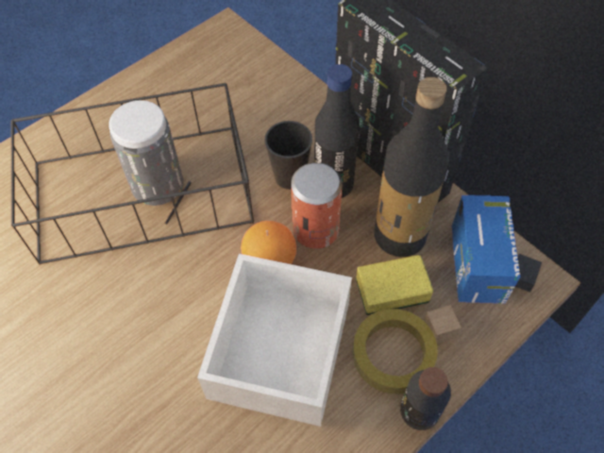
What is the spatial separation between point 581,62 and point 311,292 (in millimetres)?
648

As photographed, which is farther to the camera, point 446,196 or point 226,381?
point 446,196

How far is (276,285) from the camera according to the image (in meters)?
0.911

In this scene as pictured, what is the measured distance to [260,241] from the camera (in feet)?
2.946

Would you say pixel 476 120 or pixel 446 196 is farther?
pixel 476 120

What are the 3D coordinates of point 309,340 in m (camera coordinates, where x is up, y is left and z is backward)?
(-0.149, -0.009, -0.893)

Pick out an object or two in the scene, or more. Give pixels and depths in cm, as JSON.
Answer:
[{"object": "box", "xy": [484, 249], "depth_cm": 87.5}, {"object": "jar", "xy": [146, 151], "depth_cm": 90.0}]

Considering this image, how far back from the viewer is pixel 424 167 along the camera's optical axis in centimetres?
79.4

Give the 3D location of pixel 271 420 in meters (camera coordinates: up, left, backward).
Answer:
(-0.240, 0.038, -0.840)

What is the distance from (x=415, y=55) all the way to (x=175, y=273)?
43.6 centimetres

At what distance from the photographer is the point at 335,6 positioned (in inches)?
91.12

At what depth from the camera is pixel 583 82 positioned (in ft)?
3.889

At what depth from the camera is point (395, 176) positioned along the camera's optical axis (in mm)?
817

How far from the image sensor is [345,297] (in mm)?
842

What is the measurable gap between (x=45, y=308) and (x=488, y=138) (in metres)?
0.976

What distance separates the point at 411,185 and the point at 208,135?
398 mm

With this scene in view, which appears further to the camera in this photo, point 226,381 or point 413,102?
point 413,102

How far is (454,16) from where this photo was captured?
1329mm
